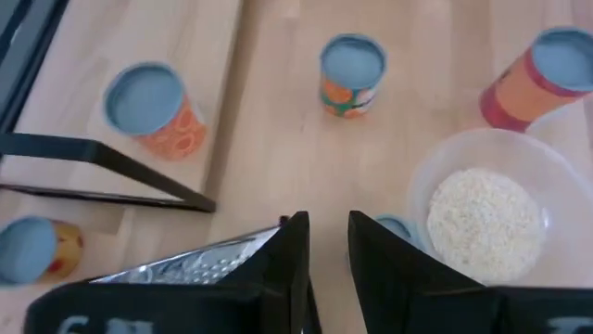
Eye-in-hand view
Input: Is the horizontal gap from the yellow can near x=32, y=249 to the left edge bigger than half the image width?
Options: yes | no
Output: no
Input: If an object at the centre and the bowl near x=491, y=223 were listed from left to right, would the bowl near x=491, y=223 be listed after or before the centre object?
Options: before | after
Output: after
